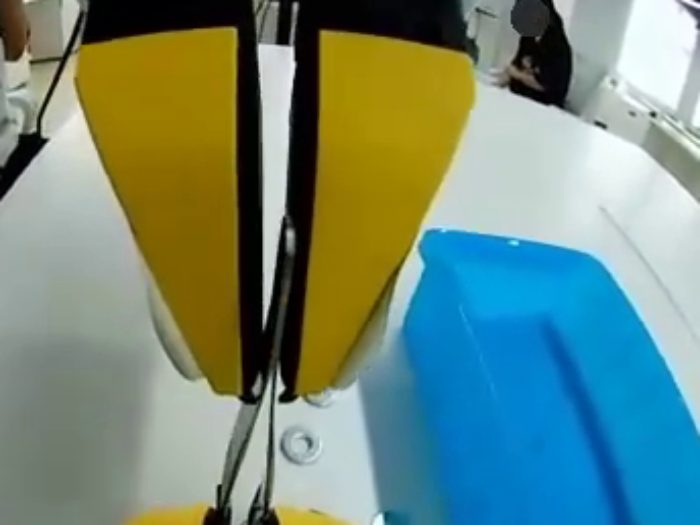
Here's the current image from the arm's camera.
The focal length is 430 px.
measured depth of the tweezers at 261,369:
5.7 cm
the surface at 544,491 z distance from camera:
15.8 cm
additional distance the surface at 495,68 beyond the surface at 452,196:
200.4 cm
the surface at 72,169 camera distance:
26.8 cm
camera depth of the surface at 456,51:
5.0 cm
